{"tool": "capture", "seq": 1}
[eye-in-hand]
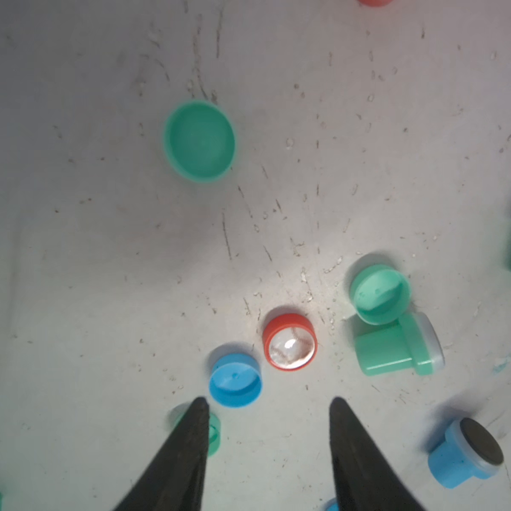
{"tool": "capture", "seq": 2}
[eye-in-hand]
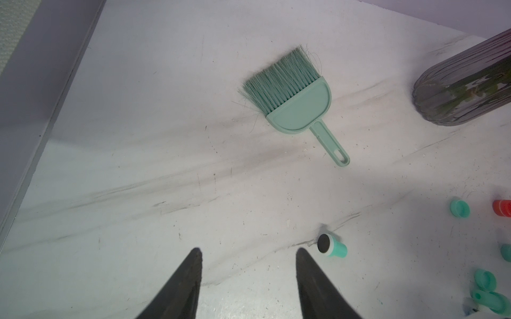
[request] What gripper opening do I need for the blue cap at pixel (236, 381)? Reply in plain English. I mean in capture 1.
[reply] Something like 2.7 cm.
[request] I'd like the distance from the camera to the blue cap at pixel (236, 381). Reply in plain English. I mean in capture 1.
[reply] About 14.8 cm.
